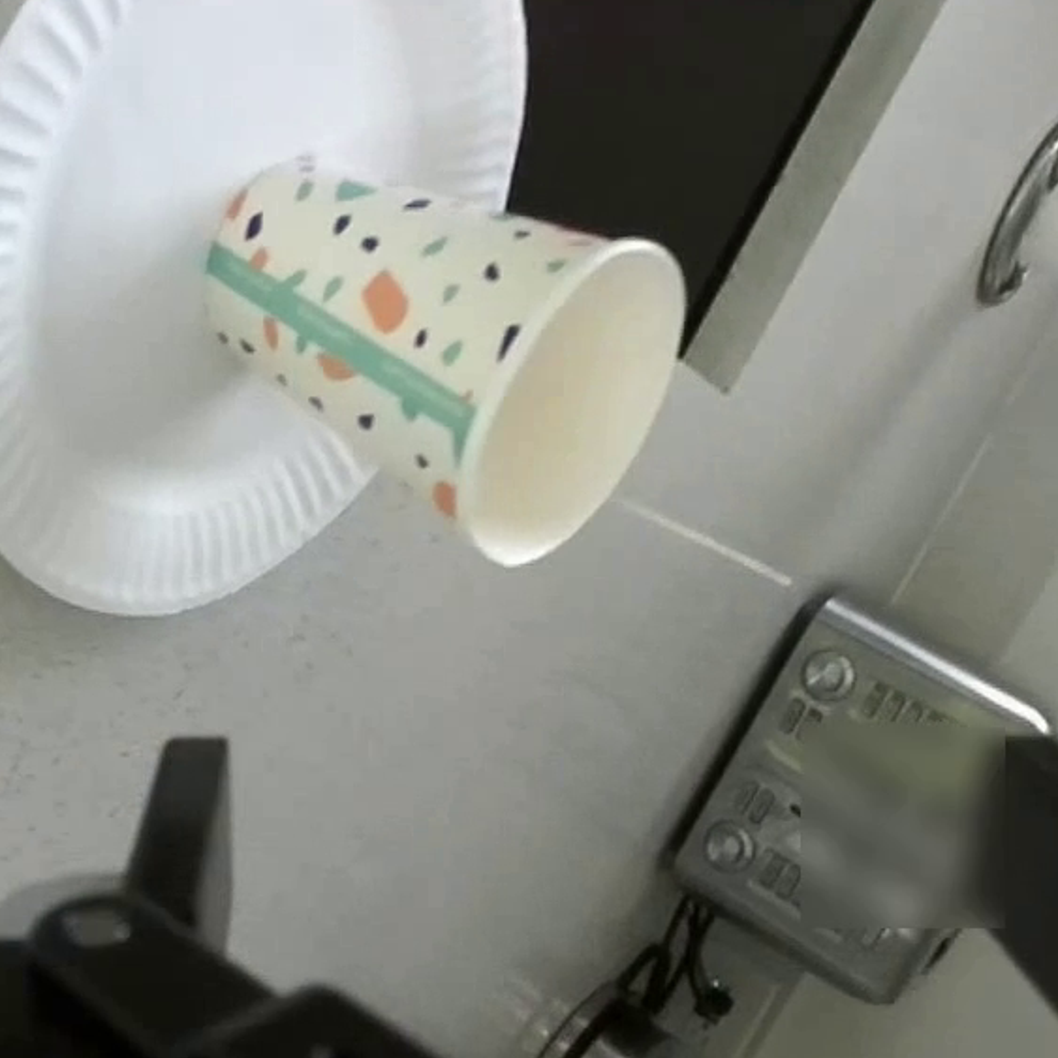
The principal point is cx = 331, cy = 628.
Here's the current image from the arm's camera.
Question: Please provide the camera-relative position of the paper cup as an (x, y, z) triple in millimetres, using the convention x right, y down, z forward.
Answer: (31, -71, 329)

